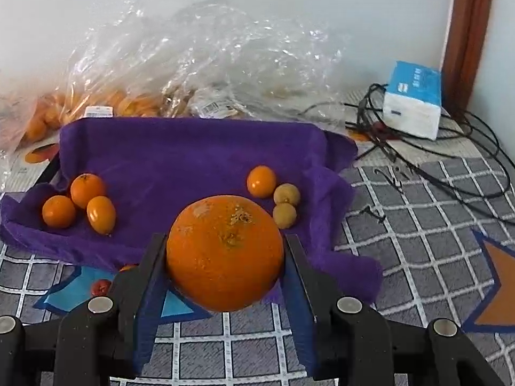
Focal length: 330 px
depth from camera for the purple towel at (154,165)
Give it in inches. Round it. Just the number. 16
Would the larger orange at (225,244) make it through a 0.8 inches-wide passage? (Y/N) N.
Quick one: depth of the larger orange at (225,244)? Give it in inches. Round it. Just the number. 4
